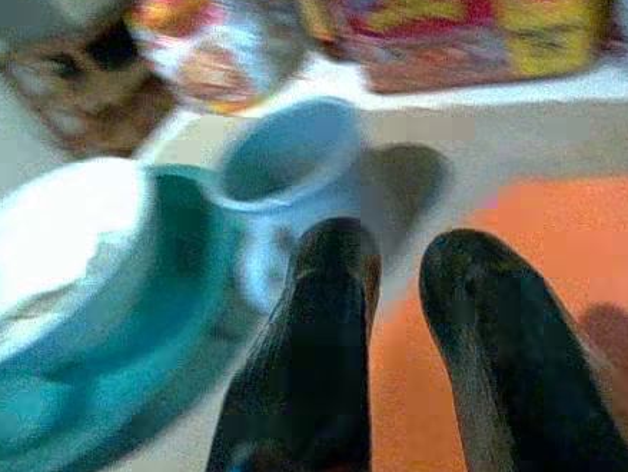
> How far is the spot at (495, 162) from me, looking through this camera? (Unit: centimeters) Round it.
33 cm.
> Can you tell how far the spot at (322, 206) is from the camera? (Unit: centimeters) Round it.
27 cm.
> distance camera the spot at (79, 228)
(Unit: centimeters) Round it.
39 cm.
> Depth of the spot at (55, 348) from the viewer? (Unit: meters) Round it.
0.31 m.
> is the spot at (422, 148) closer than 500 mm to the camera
Yep.
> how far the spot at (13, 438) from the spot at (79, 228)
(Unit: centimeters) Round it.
13 cm.
